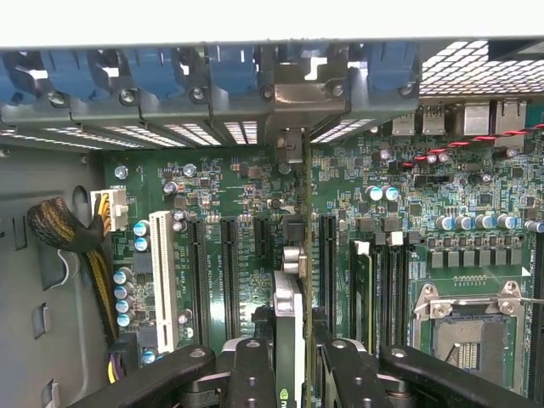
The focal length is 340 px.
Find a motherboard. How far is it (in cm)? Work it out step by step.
Pixel: (423, 246)
Edge pixels: (113, 256), (535, 263)
Size in pixels = √((535 - 113)² + (263 - 256)²) = 422 px
True size ≈ 27.6 cm
Depth = focal length · true size / size in pixels = 340 · 27.6 / 422 = 22.2 cm
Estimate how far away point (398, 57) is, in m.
0.08
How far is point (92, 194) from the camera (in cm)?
18.5
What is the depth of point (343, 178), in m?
0.21
